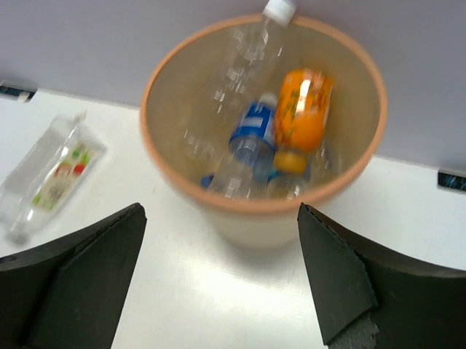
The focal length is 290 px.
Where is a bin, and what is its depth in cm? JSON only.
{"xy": [348, 119], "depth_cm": 32.5}
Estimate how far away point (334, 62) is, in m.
0.323
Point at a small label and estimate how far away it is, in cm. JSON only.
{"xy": [57, 187], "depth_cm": 50.1}
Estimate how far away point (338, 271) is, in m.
0.091
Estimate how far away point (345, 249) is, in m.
0.087
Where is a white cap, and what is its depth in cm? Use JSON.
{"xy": [285, 12], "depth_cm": 30.0}
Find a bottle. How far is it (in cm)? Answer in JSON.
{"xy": [237, 83], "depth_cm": 35.2}
